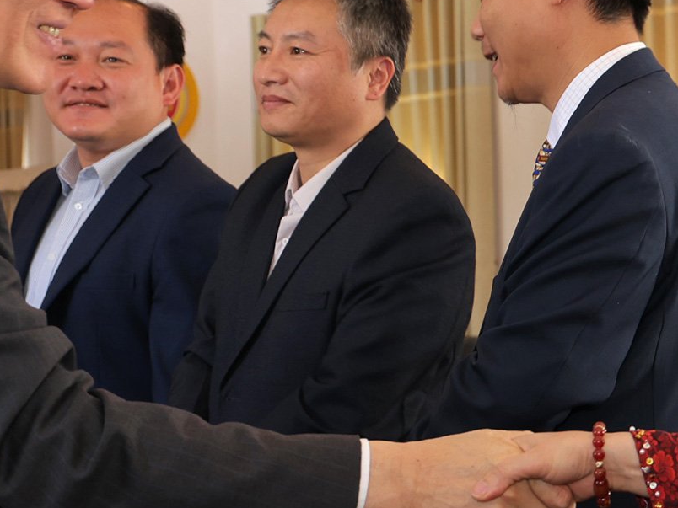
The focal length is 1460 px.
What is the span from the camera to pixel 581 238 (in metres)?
1.77

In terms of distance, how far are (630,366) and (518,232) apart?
22 cm

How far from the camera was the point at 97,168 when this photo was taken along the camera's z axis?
286cm

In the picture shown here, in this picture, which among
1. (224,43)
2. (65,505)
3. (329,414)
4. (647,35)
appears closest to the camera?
(65,505)

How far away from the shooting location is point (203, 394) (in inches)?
103

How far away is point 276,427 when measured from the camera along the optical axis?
2.38 meters

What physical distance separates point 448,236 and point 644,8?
1.76 feet

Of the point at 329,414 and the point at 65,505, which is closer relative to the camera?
the point at 65,505

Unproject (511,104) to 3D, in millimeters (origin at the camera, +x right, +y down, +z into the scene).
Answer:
(258, -225, 2175)

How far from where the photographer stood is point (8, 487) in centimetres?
136

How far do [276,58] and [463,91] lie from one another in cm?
509

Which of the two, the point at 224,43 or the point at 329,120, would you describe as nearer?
the point at 329,120

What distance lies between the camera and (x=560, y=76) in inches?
81.9

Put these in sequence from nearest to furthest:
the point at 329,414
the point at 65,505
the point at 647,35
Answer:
the point at 65,505 < the point at 329,414 < the point at 647,35

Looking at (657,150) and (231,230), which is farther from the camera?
(231,230)

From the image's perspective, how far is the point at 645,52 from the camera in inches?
78.8

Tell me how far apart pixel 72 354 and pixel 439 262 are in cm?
105

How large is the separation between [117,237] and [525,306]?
1109 mm

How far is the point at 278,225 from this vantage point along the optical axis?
8.71ft

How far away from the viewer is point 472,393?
182 cm

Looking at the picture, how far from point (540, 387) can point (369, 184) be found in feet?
2.76

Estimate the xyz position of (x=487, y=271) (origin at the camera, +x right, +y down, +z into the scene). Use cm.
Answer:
(79, 9, 770)

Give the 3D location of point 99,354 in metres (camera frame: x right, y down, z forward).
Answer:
(-0.43, 0.18, 2.70)
